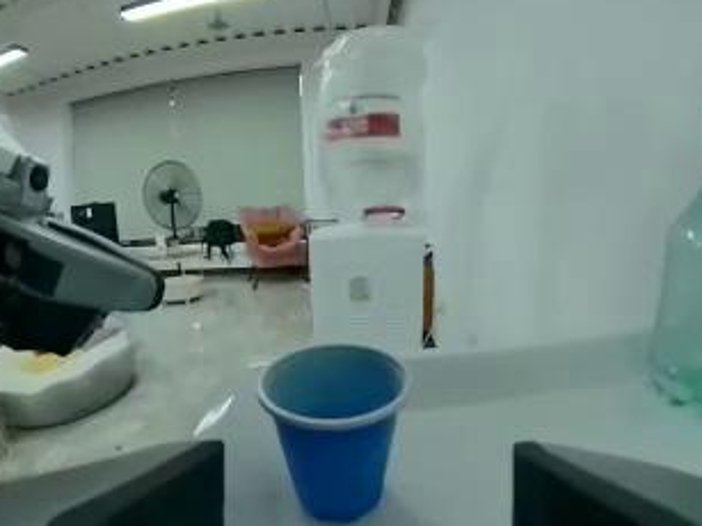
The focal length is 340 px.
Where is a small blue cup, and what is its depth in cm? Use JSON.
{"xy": [334, 424], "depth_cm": 13.5}
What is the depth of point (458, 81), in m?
1.286
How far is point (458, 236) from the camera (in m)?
1.433
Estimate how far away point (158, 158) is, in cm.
386.5
